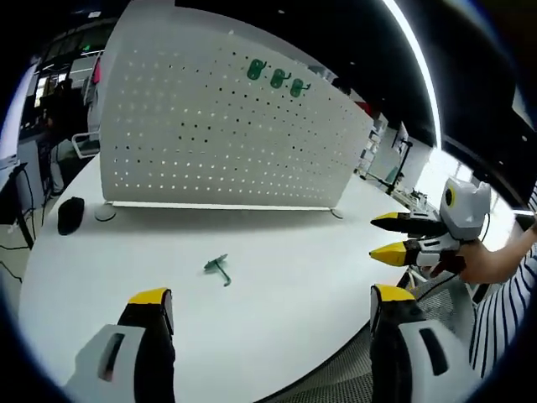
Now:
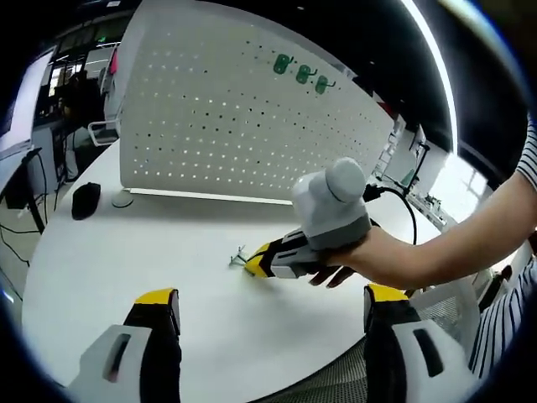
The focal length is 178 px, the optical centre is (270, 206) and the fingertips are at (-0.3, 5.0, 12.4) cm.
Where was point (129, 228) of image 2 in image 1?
[113, 241]
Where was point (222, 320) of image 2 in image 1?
[210, 325]
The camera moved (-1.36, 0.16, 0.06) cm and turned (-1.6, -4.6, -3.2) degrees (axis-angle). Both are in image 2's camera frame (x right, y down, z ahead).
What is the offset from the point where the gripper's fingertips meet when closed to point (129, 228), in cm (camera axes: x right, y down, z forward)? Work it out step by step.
Match in image 1: (113, 241)
Lens distortion: too large to triangulate
Estimated depth: about 22.7 cm
Right of the camera: about -23.4 cm
Down from the camera: about 3.7 cm
Offset = (right, down, depth) - fingertips = (-23.4, 3.7, 22.7) - (-0.3, 5.0, 12.4) = (-23.1, -1.3, 10.3) cm
Between the fingers? no
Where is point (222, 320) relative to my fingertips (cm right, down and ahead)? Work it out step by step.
Match in image 1: (210, 325)
Lens distortion: too large to triangulate
Estimated depth: about 17.8 cm
Right of the camera: about -5.7 cm
Down from the camera: about 13.7 cm
Offset = (right, down, depth) - fingertips = (-5.7, 13.7, 17.8) - (-0.3, 5.0, 12.4) = (-5.4, 8.7, 5.4) cm
Between the fingers? no
